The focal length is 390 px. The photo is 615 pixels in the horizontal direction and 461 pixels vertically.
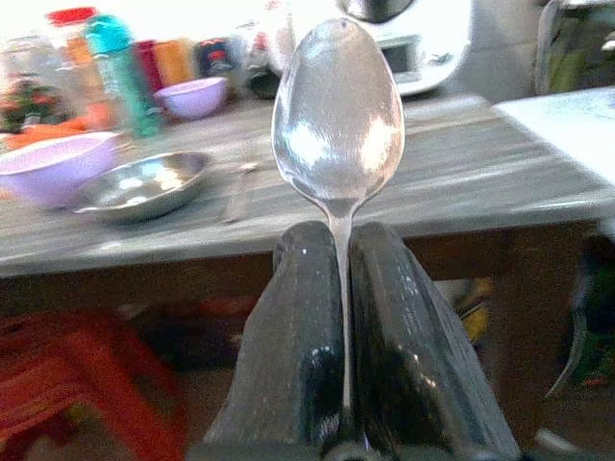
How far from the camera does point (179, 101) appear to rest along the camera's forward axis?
0.79m

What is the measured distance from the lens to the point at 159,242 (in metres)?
0.37

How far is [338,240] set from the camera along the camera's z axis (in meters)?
0.11

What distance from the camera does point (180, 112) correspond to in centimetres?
81.2

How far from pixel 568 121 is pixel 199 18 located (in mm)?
811

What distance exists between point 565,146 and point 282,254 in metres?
0.44

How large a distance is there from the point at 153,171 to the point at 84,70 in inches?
11.70

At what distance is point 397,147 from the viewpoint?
0.12 m

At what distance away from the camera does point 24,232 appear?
0.44 metres

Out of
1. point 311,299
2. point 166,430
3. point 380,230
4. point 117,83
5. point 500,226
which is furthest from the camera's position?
point 166,430

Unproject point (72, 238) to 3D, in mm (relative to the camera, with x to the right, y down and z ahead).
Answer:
(-247, 14, 410)

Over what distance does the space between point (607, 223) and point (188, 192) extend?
389 mm

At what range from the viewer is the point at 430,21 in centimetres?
65.9

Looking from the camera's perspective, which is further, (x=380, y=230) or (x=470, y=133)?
(x=470, y=133)

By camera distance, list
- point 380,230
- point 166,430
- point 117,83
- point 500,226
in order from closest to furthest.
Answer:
point 380,230
point 500,226
point 117,83
point 166,430

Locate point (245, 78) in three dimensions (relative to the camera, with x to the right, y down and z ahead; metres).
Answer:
(-0.144, -0.345, 0.916)

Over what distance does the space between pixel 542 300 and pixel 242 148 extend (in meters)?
0.42

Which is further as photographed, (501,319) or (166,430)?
(166,430)

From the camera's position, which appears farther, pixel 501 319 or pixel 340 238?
pixel 501 319

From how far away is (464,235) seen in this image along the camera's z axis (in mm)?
340

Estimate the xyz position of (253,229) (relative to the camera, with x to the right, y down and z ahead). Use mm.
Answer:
(-50, 4, 363)

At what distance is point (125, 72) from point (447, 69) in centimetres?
57.0

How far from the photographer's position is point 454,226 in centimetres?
33.3
